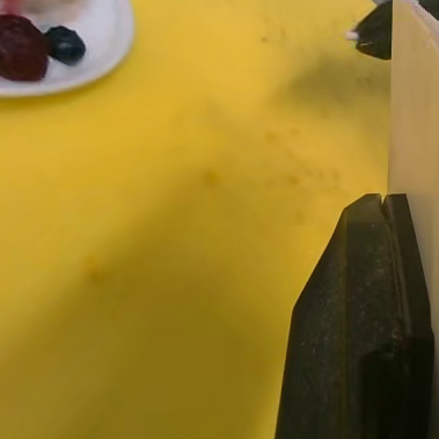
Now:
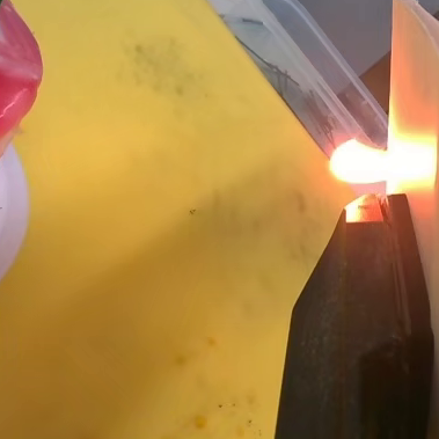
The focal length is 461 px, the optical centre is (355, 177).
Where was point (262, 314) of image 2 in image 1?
[337, 120]
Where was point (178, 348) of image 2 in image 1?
[268, 130]
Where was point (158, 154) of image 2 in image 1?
out of view
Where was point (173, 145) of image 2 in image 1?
out of view
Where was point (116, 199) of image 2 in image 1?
[198, 24]
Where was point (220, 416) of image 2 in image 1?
[310, 180]
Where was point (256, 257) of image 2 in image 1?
[326, 79]
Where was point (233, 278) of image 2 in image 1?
[307, 91]
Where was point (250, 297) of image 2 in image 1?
[325, 106]
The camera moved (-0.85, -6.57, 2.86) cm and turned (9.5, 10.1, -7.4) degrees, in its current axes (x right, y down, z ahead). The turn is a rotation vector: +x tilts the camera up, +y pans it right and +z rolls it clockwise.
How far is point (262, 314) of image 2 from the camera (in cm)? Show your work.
In image 1: (337, 120)
Lens distortion: small
With the camera's turn undone = (337, 120) rotated by (-9.5, -10.1, 7.4) degrees = (257, 189)
Parallax in y = 189 - 314 = -125 px
Pixels from centre = 189 - 177 = 12 px
Depth = (focal length * move down - pixels from centre * move ahead) / parallax = (461 * (-6.57) - 12 * 2.86) / (-125) = (-3028.77 - 34.32) / (-125) = -3063.09 / (-125) = 24.5 cm
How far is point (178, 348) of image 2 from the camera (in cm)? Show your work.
In image 1: (268, 130)
Lens distortion: small
With the camera's turn undone = (268, 130) rotated by (-9.5, -10.1, 7.4) degrees = (183, 189)
Parallax in y = 189 - 348 = -159 px
Pixels from centre = 189 - 177 = 12 px
Depth = (focal length * move down - pixels from centre * move ahead) / parallax = (461 * (-6.57) - 12 * 2.86) / (-159) = (-3028.77 - 34.32) / (-159) = -3063.09 / (-159) = 19.3 cm
